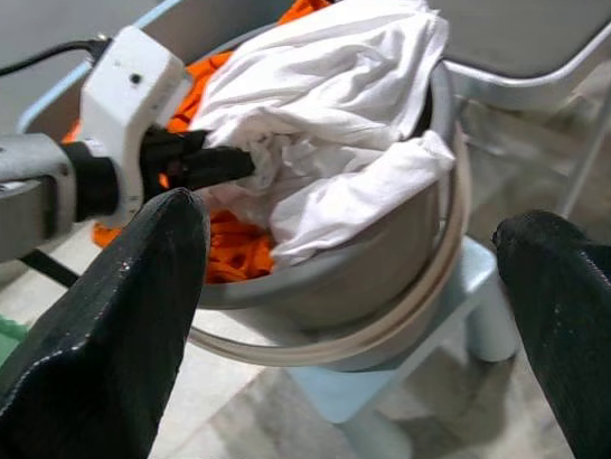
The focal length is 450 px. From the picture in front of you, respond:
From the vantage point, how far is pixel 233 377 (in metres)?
0.929

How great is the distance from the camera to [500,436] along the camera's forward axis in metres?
0.707

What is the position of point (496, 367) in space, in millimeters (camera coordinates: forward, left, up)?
(760, -326, -236)

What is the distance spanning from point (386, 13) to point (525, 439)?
0.659 m

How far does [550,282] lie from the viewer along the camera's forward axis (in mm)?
79

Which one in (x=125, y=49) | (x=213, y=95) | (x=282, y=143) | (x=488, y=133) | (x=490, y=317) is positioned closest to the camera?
(x=125, y=49)

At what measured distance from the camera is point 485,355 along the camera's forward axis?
2.461 ft

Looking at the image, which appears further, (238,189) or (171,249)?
(238,189)

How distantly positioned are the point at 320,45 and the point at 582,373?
357mm

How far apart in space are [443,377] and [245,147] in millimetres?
614

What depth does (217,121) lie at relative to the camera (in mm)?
375

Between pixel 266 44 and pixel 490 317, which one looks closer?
pixel 266 44

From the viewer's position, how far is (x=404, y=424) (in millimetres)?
762

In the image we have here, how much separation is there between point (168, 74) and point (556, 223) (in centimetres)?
21.8

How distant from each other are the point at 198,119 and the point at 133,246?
1.193 feet

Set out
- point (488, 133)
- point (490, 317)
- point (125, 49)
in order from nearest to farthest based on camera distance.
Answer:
point (125, 49) < point (490, 317) < point (488, 133)

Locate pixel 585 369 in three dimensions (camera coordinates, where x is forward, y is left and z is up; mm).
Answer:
(70, -45, -22)

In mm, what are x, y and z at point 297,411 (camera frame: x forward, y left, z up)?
(847, 15, -340)

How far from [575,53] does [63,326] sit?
0.642 meters

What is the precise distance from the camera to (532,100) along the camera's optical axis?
54.5cm

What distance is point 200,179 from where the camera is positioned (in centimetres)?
30.9

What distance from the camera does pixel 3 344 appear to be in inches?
40.79
